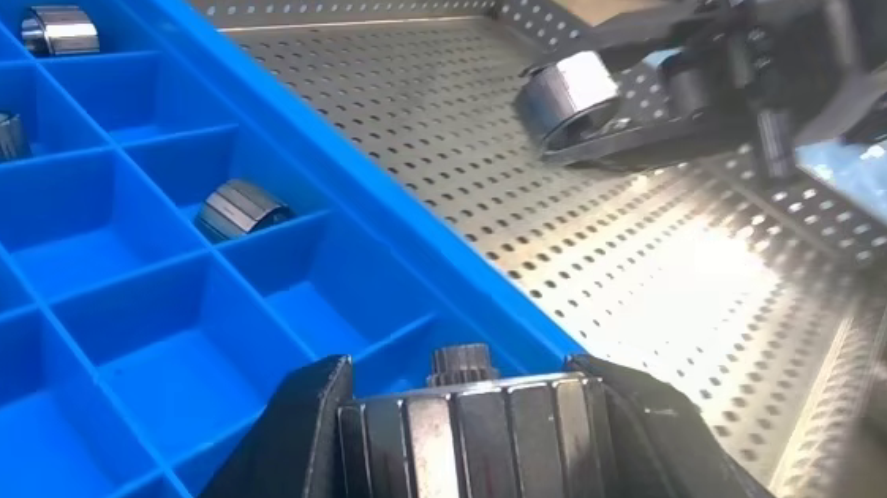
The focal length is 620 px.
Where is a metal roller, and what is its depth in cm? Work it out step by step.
Location: (54, 30)
Edges: (21, 32), (95, 28)
Span in pixels = sqrt((95 - 21)^2 + (32 - 28)^2) = 74 px
True span: about 2.9 cm
Distance from the camera = focal length * true span / span in pixels = 620 * 2.9 / 74 = 24.3 cm
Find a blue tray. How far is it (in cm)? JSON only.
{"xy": [111, 348], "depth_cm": 18.5}
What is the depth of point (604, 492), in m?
0.081
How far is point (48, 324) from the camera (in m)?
0.154
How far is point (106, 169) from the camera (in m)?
0.209
